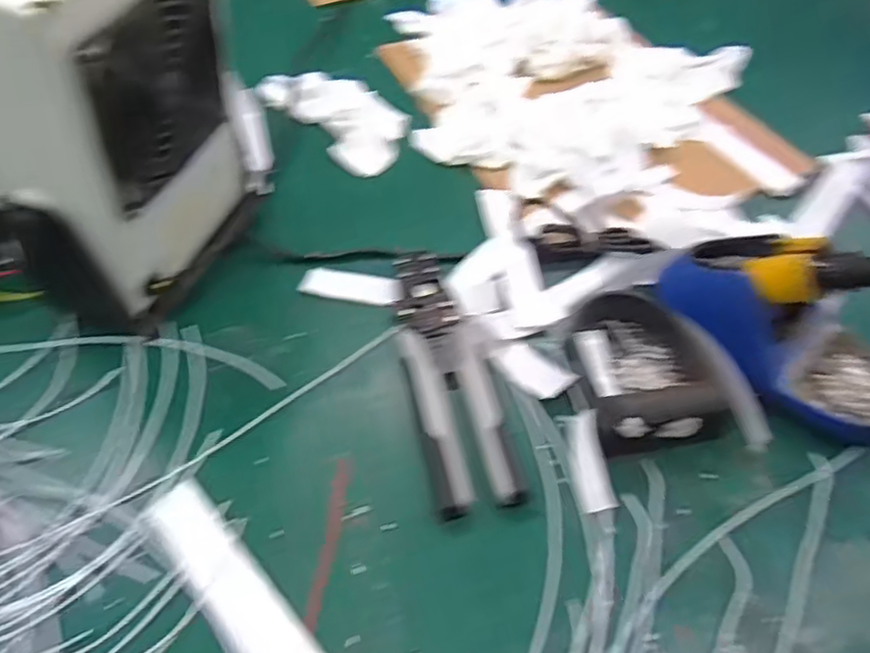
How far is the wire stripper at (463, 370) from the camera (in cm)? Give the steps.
Endpoints: (424, 251), (499, 505)
Actual span ≈ 17.2 cm
Span in pixels = √((499 - 424)² + (505 - 251)²) = 265 px
Focal length ≈ 650 px
Distance from the camera = focal length × actual span / span in pixels = 650 × 17.2 / 265 = 42.2 cm
